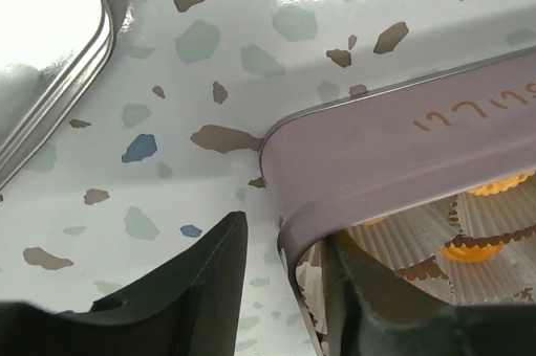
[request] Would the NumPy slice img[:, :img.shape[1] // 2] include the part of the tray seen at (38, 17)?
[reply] yes
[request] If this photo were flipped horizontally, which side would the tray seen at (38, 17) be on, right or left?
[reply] right
